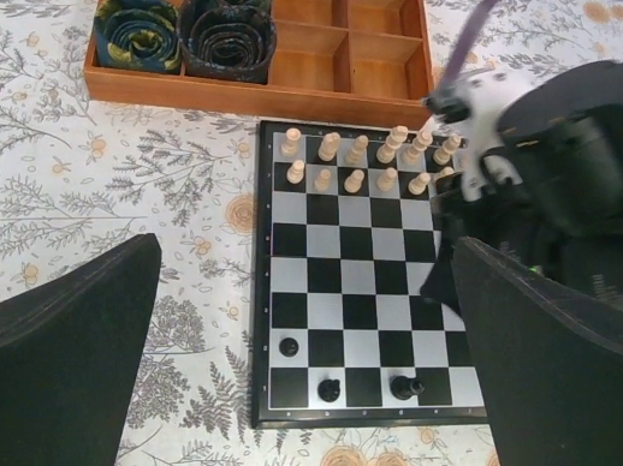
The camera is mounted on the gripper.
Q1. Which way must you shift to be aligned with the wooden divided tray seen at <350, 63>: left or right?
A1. Right.

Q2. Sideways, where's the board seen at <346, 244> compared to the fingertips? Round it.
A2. 0.03 meters right.

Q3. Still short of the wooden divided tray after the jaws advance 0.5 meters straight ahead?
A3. Nope.

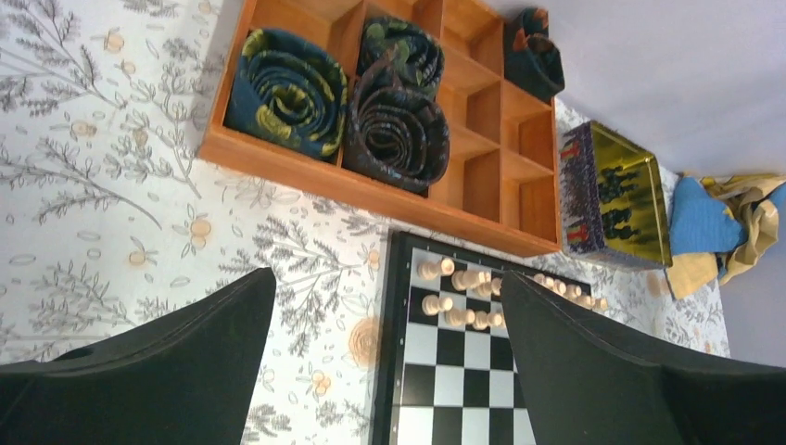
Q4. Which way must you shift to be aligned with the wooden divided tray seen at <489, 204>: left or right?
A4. Right.

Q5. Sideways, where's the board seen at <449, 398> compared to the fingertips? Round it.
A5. 0.05 meters right.

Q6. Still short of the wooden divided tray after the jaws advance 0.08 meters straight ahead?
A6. Yep.

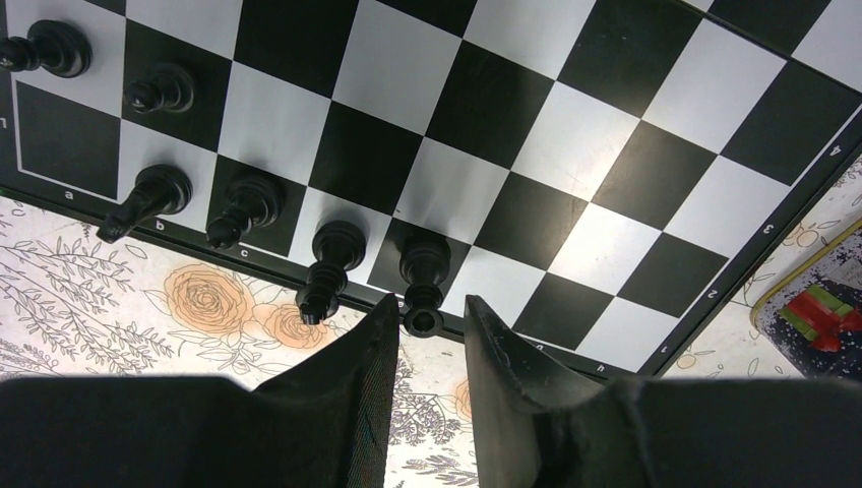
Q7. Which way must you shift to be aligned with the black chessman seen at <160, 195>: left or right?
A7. Left.

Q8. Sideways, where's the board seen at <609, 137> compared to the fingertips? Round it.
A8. 0.06 meters right.

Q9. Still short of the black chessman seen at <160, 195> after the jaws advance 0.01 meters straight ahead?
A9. Yep.

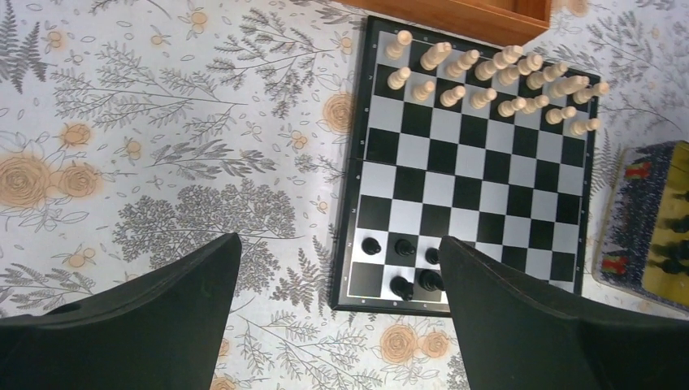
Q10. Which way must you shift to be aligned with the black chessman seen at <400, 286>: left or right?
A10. Right.

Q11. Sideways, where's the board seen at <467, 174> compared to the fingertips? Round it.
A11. 0.13 meters right.

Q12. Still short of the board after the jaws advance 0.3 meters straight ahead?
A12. Nope.

